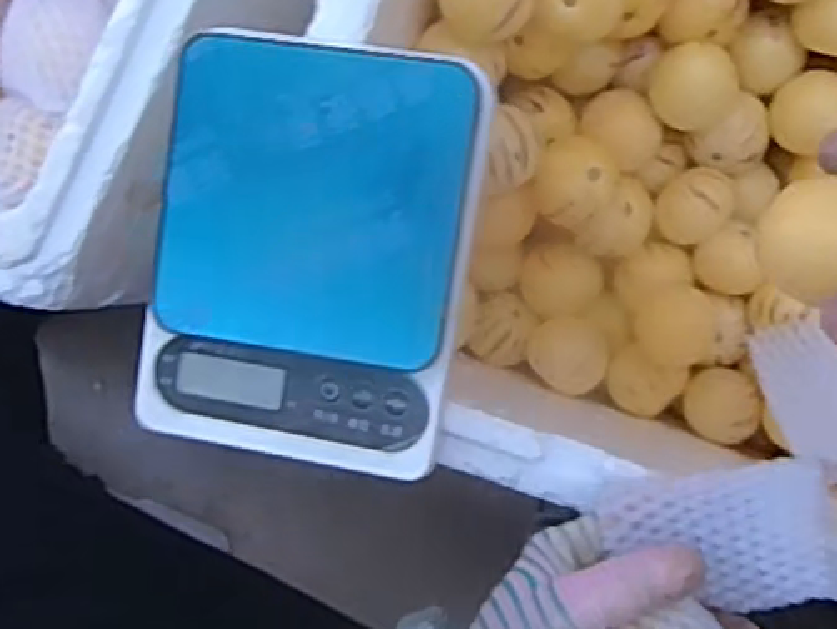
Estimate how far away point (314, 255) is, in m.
0.41
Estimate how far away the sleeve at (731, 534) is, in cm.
40.3
